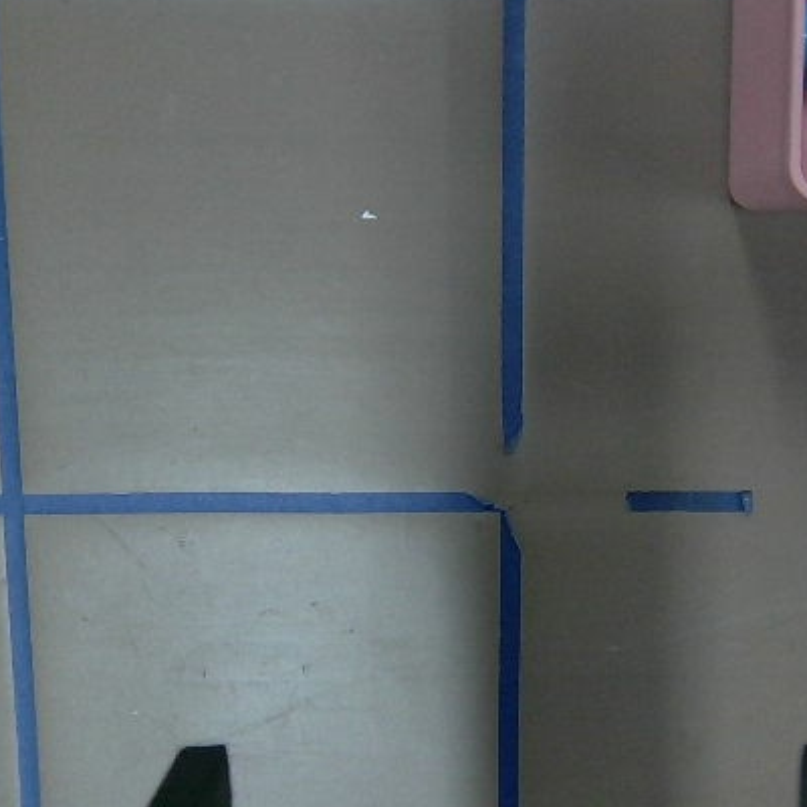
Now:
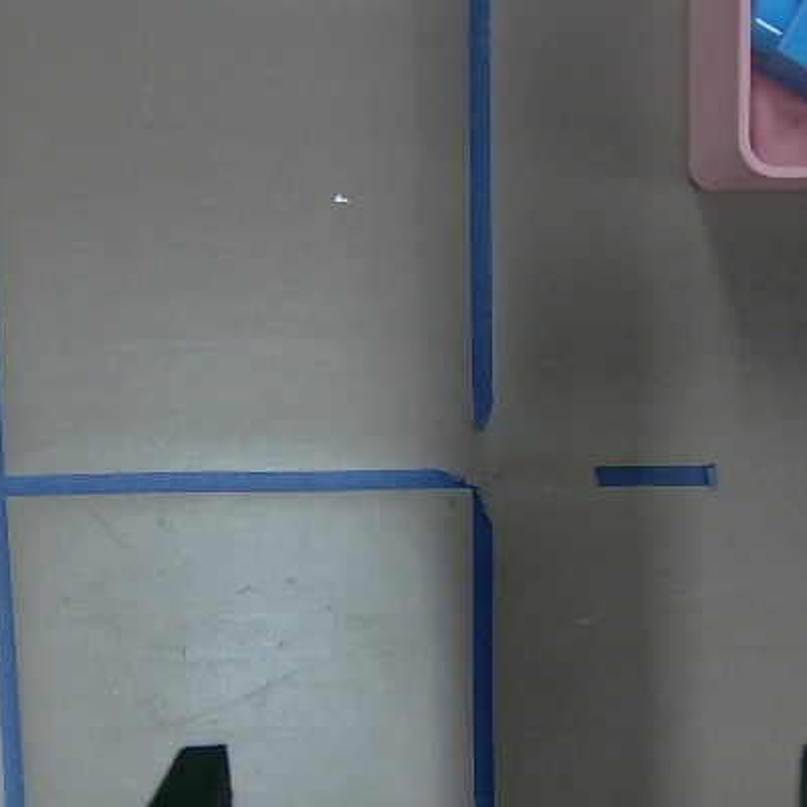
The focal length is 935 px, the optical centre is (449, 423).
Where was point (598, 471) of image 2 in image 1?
[629, 496]
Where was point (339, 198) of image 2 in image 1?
[367, 215]
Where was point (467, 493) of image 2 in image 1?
[494, 517]
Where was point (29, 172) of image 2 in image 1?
[49, 185]
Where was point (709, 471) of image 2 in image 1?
[744, 497]
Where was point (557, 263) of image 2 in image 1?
[591, 282]
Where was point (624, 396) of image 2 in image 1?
[657, 420]
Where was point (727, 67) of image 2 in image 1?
[775, 87]
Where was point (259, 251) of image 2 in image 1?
[284, 267]
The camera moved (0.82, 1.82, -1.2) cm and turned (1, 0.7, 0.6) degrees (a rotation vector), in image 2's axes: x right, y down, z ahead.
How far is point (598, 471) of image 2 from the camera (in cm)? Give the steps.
Match in image 1: (629, 496)
Lens distortion: small
Corrected for the turn = (629, 496) rotated by (-1, -0.7, -0.6) degrees = (618, 510)
Disparity in y = 510 − 471 = 39 px
Pixels from centre = 510 − 423 = 87 px
Depth = (focal length × move down − pixels from centre × move ahead) ÷ disparity = (935 × 1.82 − 87 × (-1.2)) ÷ 39 = (1701.7 − (-104.4)) ÷ 39 = 1806.1 ÷ 39 = 46.3 cm
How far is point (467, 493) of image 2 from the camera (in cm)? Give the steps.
Match in image 1: (494, 517)
Lens distortion: small
Corrected for the turn = (494, 517) rotated by (-1, -0.7, -0.6) degrees = (484, 533)
Disparity in y = 533 − 493 = 40 px
Pixels from centre = 533 − 423 = 110 px
Depth = (focal length × move down − pixels from centre × move ahead) ÷ disparity = (935 × 1.82 − 110 × (-1.2)) ÷ 40 = (1701.7 − (-132)) ÷ 40 = 1833.7 ÷ 40 = 45.8 cm
